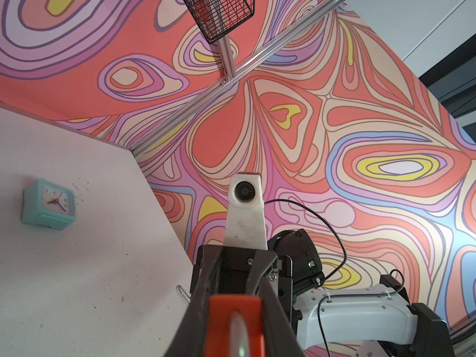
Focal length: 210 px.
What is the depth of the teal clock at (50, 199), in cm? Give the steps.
Physical size ≈ 6.4 cm
Edges: (45, 225), (54, 183)
Size in pixels = √((54 - 45)² + (225 - 183)²) = 43 px
Distance from the camera = focal length × physical size / size in pixels = 210 × 6.4 / 43 = 31.3 cm
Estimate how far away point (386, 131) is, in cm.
68.2
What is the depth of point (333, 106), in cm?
71.9
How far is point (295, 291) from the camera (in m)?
0.284
